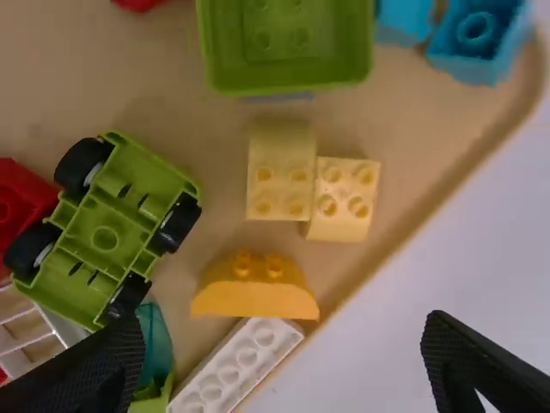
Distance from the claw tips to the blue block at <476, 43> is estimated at 159 mm.
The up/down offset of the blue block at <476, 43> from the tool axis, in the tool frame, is 74 mm up.
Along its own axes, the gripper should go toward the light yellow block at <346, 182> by 33 mm to the right and 8 mm up.
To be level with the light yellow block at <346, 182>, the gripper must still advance 95 mm.
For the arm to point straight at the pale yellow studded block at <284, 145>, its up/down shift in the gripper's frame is 27 mm up.
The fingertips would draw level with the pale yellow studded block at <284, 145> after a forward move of 97 mm.
